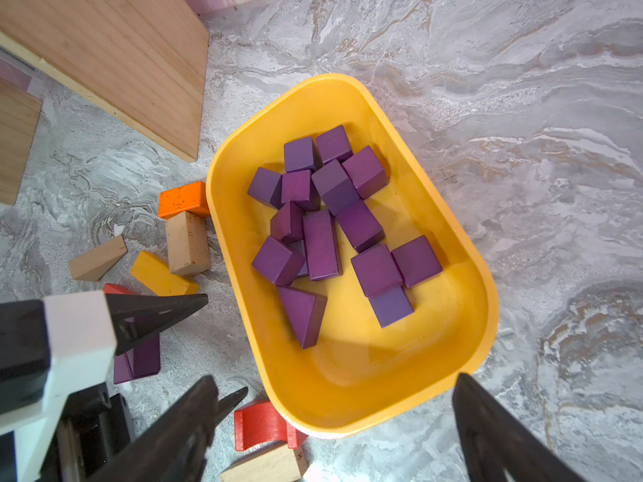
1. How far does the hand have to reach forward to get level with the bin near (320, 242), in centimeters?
15.9
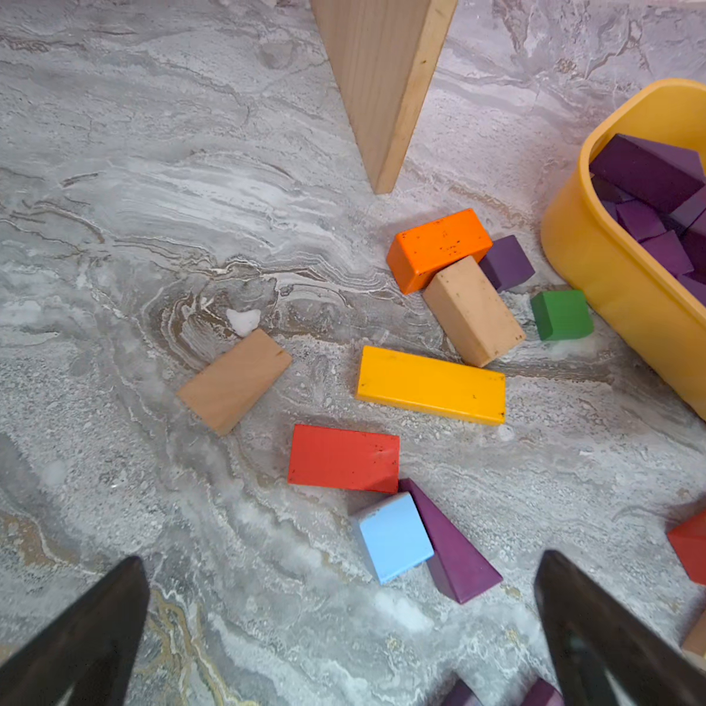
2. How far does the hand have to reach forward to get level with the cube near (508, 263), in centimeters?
20.6
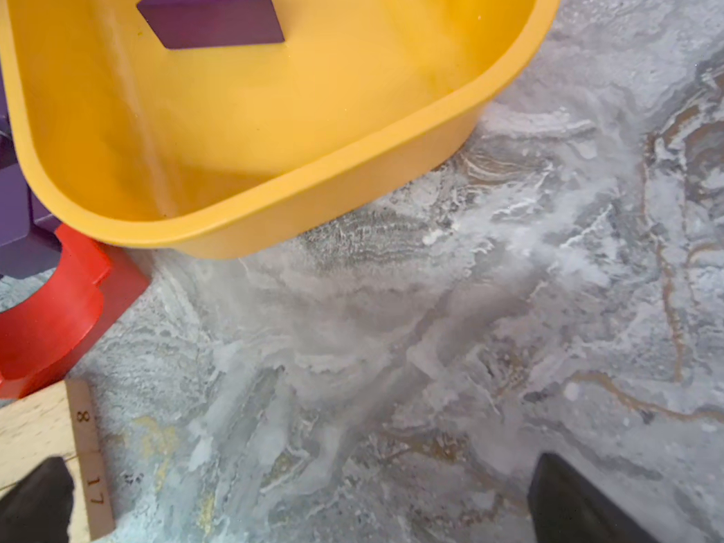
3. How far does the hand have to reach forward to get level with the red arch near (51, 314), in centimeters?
8.1
